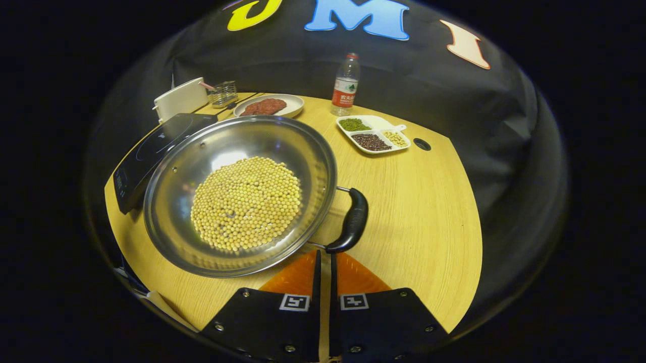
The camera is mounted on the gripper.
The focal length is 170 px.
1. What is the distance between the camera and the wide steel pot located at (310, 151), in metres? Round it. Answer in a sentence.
Looking through the camera, the wide steel pot located at (310, 151) is about 0.21 metres away.
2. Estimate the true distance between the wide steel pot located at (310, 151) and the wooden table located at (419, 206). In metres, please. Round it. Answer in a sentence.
From the wide steel pot located at (310, 151) to the wooden table located at (419, 206) it is 0.20 metres.
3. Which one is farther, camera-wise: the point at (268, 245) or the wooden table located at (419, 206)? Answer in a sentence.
Seen from the camera, of the point at (268, 245) and the wooden table located at (419, 206) the further one is the wooden table located at (419, 206).
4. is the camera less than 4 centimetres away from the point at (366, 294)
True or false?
False
